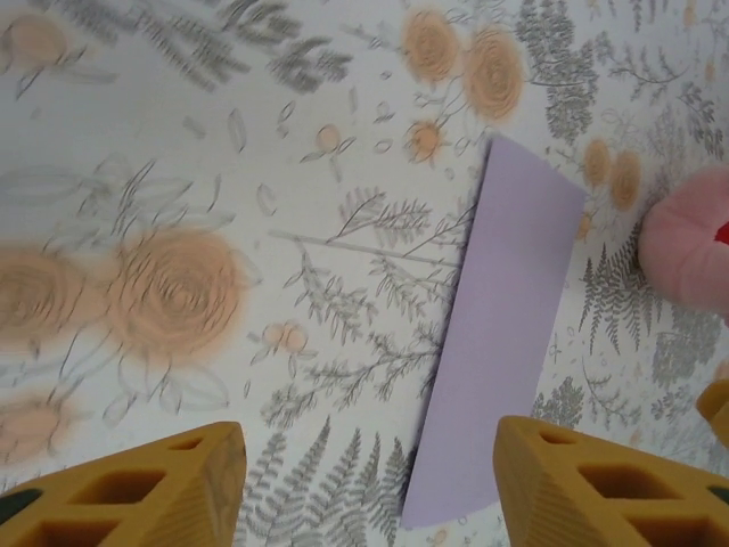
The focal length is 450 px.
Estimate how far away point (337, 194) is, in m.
0.17
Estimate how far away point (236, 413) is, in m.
0.17
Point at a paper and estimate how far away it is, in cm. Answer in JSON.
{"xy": [501, 331], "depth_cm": 24.8}
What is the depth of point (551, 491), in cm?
6.7
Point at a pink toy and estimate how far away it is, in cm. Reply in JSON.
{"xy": [684, 252], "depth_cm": 28.6}
